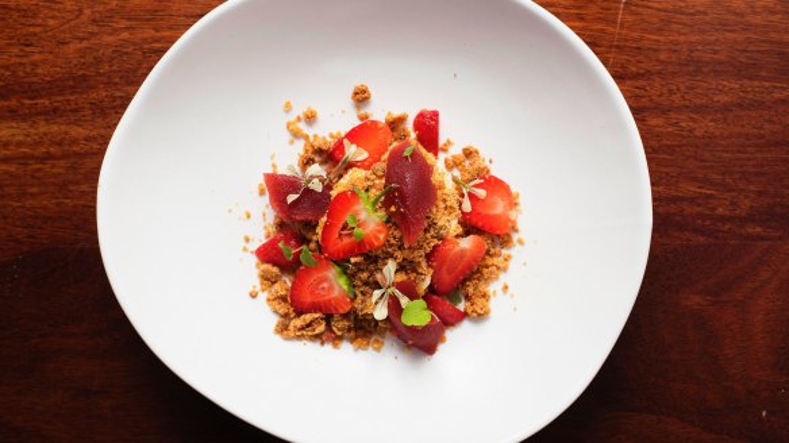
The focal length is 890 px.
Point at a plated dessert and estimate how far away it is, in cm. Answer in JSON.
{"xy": [383, 234], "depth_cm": 39.0}
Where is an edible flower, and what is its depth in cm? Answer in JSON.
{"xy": [387, 292], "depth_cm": 39.1}
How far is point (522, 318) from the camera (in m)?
0.416
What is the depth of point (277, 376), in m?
0.408
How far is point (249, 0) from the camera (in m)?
0.391
